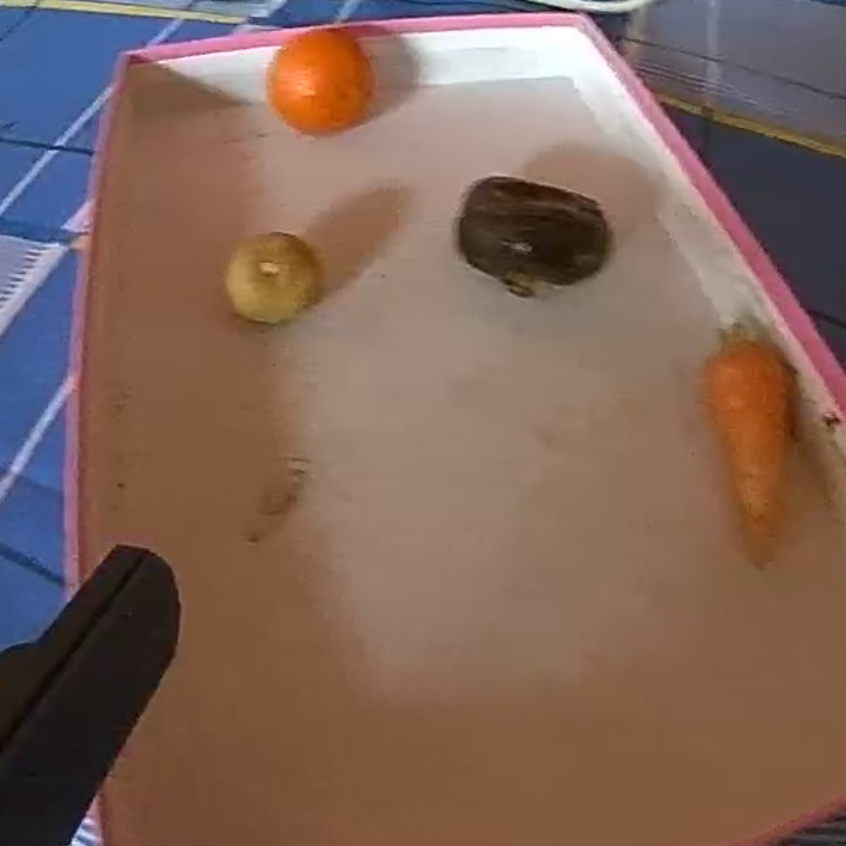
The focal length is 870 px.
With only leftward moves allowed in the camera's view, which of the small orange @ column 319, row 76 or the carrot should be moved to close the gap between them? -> the carrot
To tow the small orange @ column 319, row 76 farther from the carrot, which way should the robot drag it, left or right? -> left
